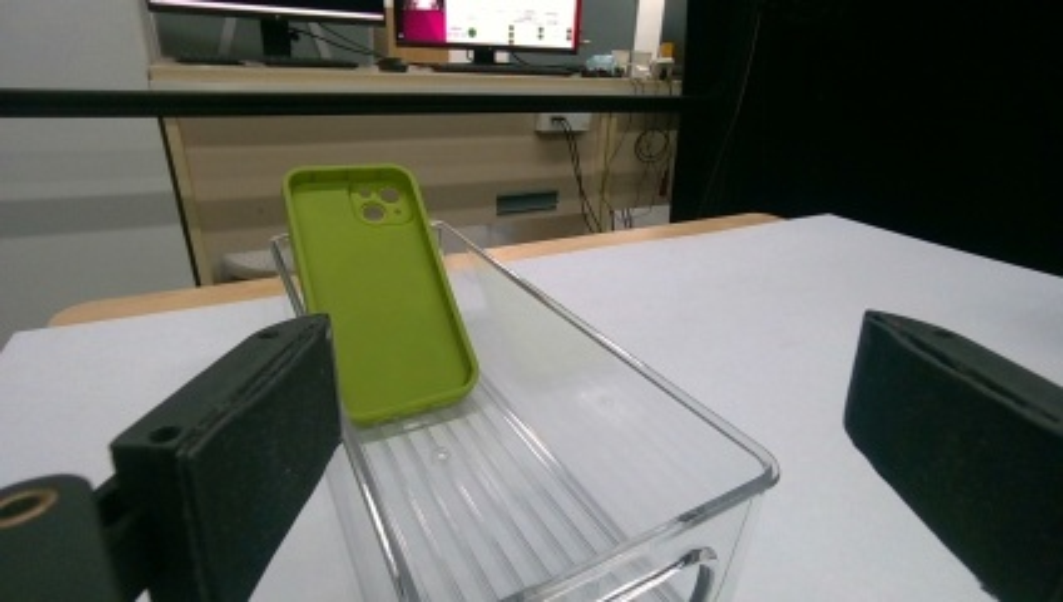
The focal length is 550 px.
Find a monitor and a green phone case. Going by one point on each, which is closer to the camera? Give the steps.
Monitor: pixel (482, 26), depth ≈ 171.0 cm
Green phone case: pixel (374, 282), depth ≈ 29.6 cm
Depths: 29.6 < 171.0
Closer to the camera: green phone case
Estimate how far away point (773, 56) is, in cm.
143.0
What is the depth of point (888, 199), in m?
1.187
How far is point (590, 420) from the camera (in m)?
0.216
